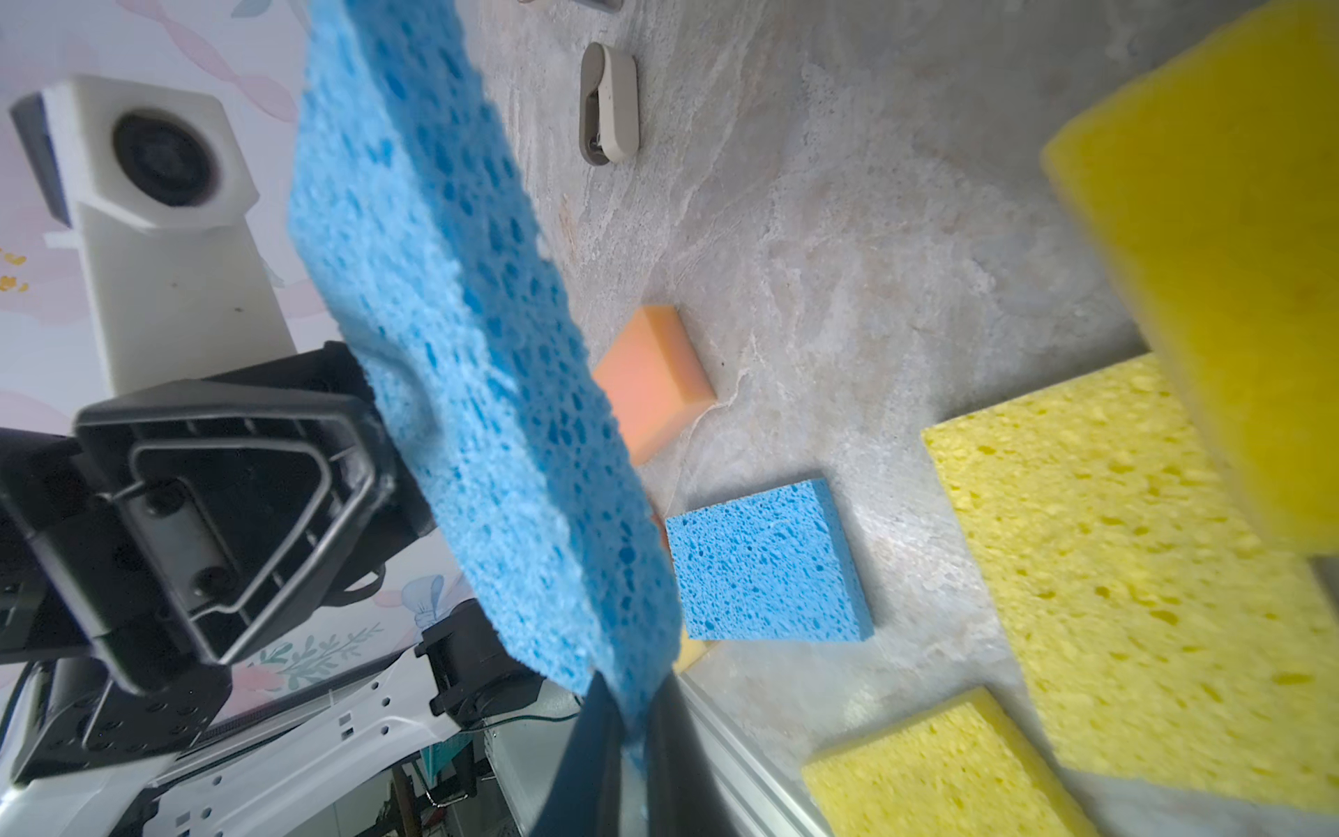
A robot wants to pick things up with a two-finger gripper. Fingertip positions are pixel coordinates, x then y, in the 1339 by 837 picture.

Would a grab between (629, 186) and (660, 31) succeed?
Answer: No

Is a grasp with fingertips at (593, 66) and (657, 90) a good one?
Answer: Yes

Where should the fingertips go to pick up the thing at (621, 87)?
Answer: [[608, 181], [627, 33]]

